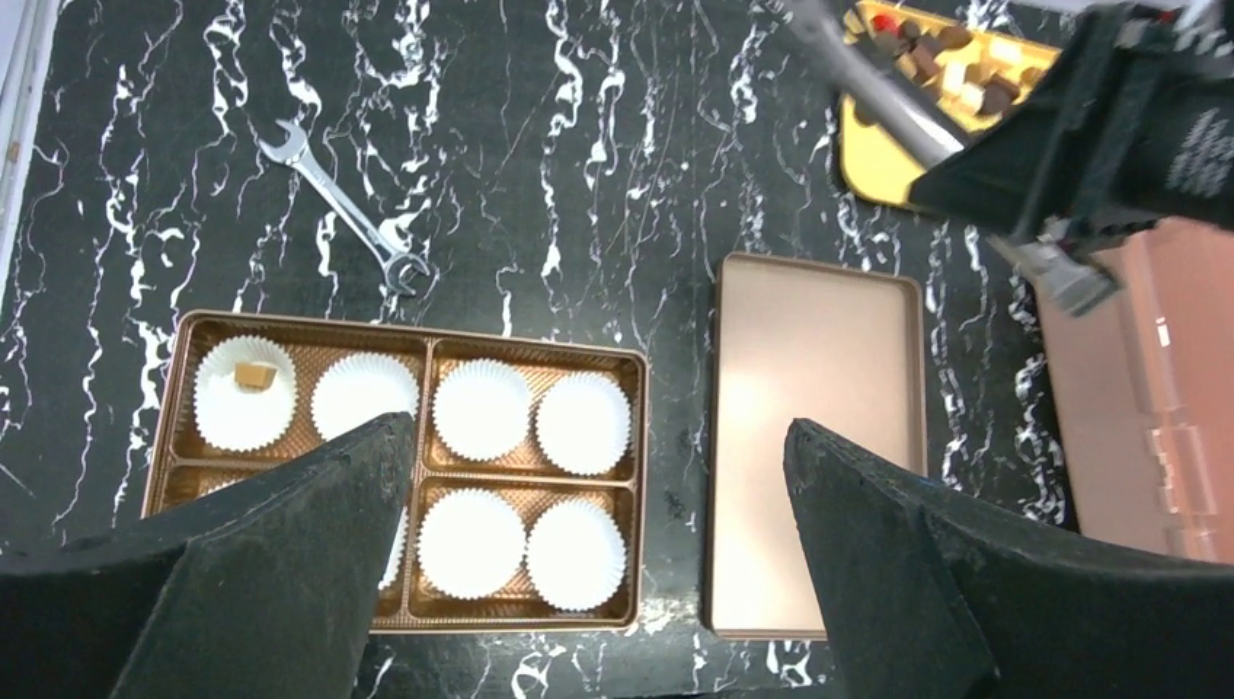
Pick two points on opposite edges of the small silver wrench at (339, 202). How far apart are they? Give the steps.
Real size: about 14.5 cm
Edge pixels: (284, 144), (411, 278)
Size in the image = sqrt((411 - 284)^2 + (278 - 144)^2) = 185 px
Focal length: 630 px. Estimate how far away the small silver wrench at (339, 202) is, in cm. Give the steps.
Depth = focal length * real size / size in the image = 630 * 14.5 / 185 = 49.4 cm
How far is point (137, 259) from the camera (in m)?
0.455
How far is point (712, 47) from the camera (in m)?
0.602
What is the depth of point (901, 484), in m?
0.099
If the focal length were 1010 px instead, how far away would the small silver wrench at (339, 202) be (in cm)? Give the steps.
Depth = focal length * real size / size in the image = 1010 * 14.5 / 185 = 79.2 cm
